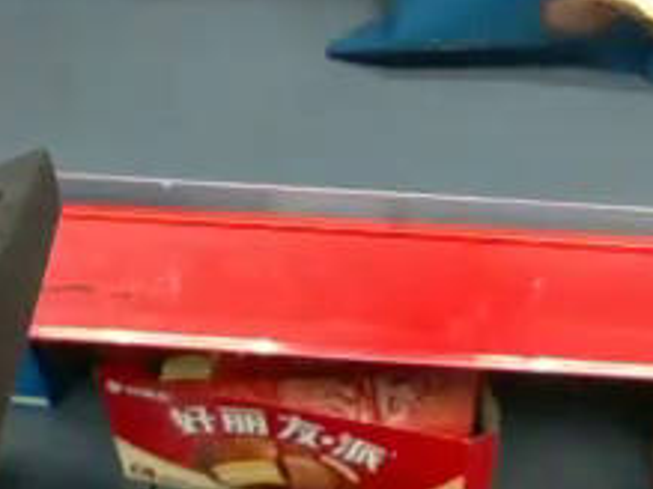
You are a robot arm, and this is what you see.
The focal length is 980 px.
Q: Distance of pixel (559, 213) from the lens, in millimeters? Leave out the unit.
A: 267
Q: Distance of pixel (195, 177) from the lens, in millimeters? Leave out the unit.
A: 279
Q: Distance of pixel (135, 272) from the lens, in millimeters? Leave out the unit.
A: 276
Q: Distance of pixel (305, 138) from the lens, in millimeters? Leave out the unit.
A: 292
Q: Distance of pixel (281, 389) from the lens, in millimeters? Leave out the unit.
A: 612
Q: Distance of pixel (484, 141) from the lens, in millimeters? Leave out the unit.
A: 288
